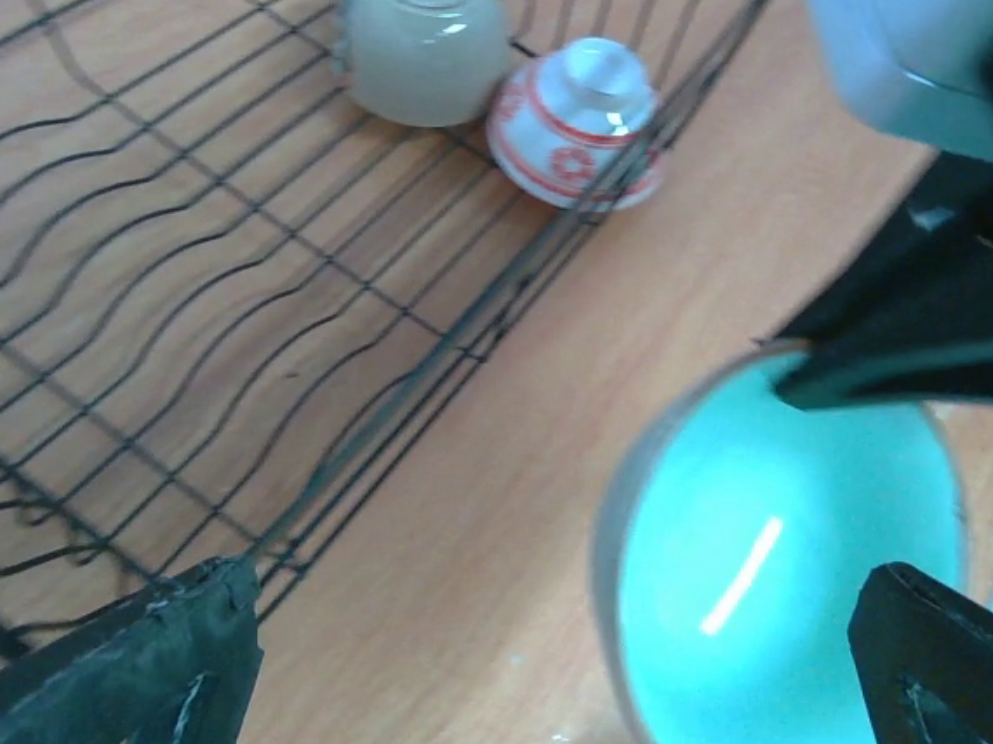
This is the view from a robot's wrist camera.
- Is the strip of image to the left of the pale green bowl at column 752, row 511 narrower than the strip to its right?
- no
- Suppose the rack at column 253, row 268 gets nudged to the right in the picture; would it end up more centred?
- yes
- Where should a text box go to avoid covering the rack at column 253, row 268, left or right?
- right
